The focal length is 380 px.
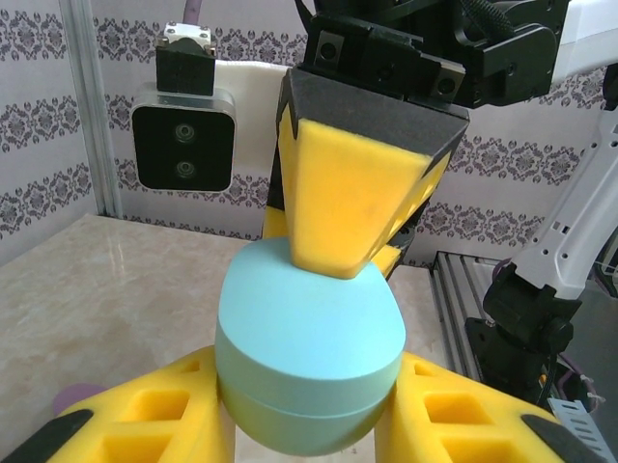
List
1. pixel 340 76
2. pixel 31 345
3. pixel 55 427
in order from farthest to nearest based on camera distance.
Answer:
pixel 31 345, pixel 340 76, pixel 55 427

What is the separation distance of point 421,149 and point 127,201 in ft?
2.875

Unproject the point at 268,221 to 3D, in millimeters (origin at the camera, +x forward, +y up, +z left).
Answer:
(152, 5, 13)

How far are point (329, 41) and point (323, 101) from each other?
45 millimetres

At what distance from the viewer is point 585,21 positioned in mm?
237

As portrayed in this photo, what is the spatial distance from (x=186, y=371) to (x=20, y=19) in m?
0.772

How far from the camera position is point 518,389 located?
17.86 inches

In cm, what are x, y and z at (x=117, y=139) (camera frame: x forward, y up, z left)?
(79.6, 20.1, 39.0)

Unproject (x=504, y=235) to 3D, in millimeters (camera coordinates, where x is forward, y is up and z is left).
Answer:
(733, -2, -392)

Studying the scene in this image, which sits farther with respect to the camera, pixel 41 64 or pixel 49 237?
pixel 49 237

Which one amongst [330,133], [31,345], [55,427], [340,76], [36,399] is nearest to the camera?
[55,427]

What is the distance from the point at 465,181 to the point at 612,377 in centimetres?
36.9

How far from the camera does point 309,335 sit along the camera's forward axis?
6.9 cm

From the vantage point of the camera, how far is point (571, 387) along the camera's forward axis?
479mm

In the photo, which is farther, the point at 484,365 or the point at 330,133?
the point at 484,365

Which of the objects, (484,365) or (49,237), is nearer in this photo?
(484,365)

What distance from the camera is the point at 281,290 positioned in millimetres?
79

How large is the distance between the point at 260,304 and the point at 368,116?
0.060 m

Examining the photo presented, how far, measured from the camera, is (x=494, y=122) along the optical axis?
0.648 m

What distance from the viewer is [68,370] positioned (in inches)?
17.49

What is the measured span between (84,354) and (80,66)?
0.550 meters

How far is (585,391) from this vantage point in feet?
1.550

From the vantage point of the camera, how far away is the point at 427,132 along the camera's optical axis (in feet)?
0.340
